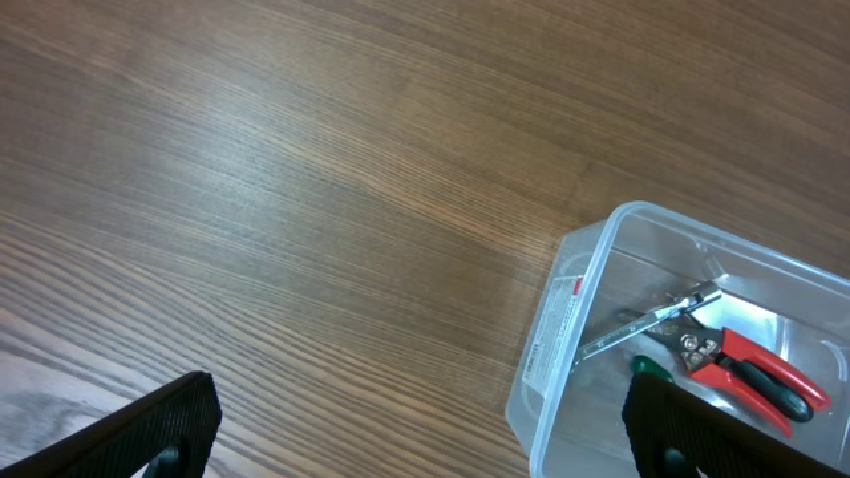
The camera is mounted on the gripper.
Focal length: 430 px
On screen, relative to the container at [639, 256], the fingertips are lower.
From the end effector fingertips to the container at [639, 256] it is 31.6 cm.
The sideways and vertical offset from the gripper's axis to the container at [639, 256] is 17.7 cm right and 9.7 cm down.
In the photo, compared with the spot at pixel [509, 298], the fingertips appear lower.
